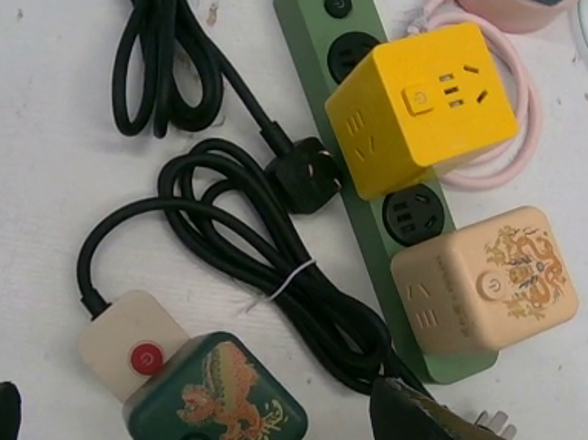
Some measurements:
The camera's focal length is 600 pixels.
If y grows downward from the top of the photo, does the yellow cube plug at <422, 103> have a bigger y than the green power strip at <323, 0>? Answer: yes
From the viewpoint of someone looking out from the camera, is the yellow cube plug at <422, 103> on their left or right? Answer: right
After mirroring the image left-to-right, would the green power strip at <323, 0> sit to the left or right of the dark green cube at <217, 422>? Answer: left
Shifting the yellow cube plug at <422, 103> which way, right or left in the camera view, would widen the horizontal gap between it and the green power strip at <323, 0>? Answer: right
